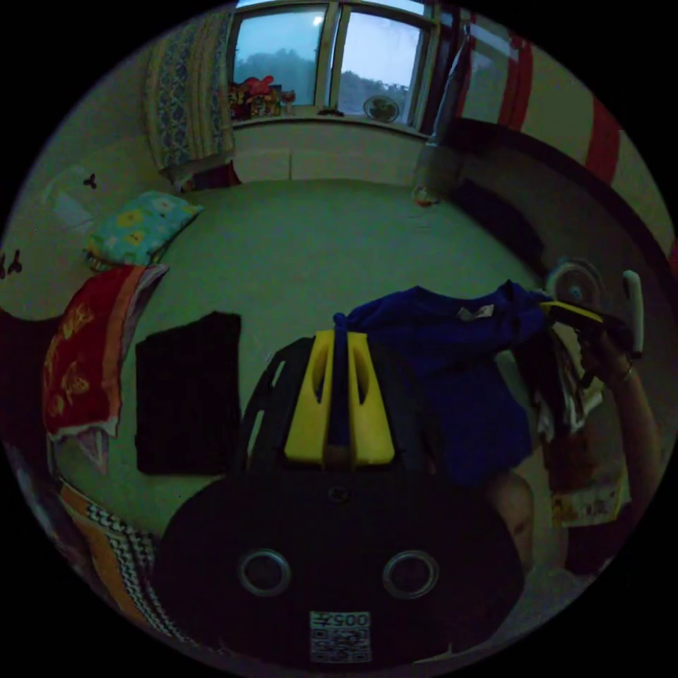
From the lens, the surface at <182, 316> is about 24 inches away.
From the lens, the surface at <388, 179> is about 72 inches away.
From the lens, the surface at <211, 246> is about 34 inches away.
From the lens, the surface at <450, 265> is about 37 inches away.
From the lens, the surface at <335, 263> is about 33 inches away.
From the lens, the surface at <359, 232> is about 40 inches away.
